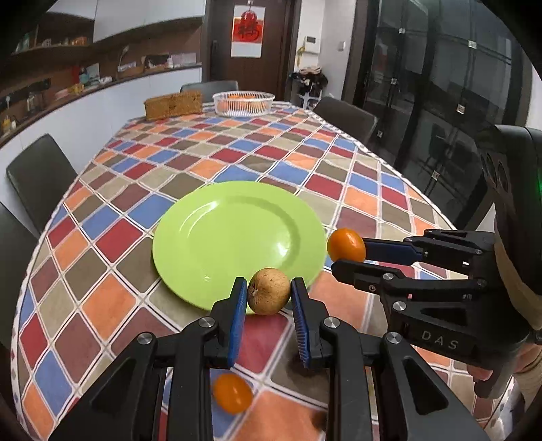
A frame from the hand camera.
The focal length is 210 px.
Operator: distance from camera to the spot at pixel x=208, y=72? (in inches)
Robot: 62.3 inches.
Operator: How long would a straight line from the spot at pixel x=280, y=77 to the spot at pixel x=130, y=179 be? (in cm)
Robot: 225.7 centimetres.
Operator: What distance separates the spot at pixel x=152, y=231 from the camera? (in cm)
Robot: 26.3 centimetres.
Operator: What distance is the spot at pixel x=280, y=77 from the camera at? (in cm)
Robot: 188.3 centimetres.
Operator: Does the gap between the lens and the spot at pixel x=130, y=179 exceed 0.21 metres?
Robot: Yes.
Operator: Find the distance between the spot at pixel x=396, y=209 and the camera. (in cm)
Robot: 35.4 centimetres.
